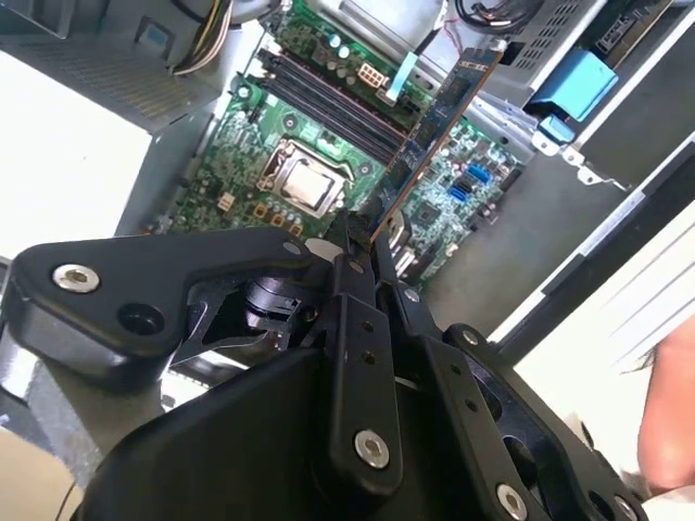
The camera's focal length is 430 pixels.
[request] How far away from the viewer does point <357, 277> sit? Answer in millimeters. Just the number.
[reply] 122
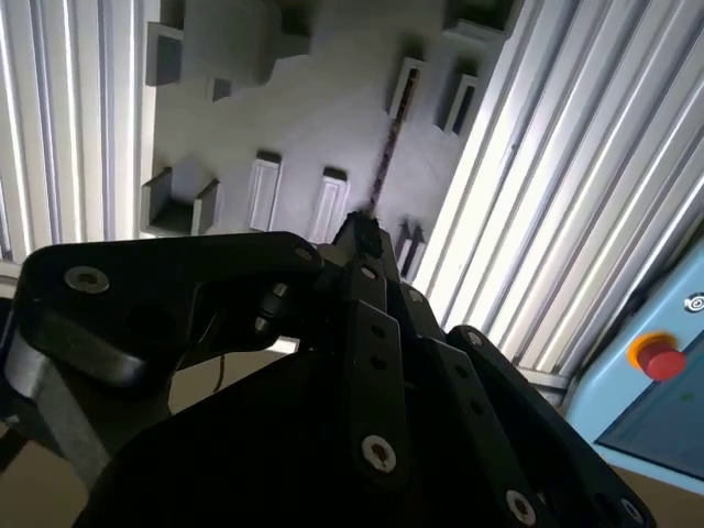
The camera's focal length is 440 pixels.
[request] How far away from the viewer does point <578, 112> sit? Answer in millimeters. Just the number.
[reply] 291
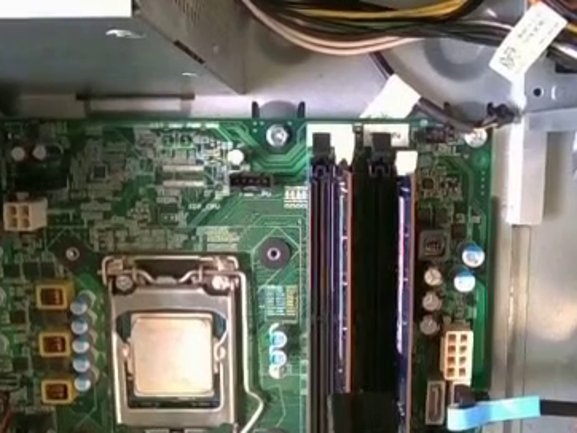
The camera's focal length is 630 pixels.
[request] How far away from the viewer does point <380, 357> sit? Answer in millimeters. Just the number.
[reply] 221
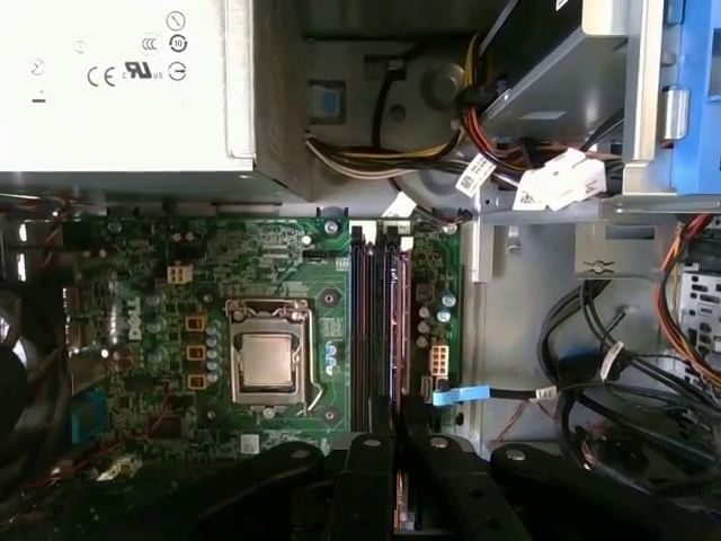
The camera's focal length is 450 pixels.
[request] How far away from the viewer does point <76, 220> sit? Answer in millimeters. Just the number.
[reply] 259
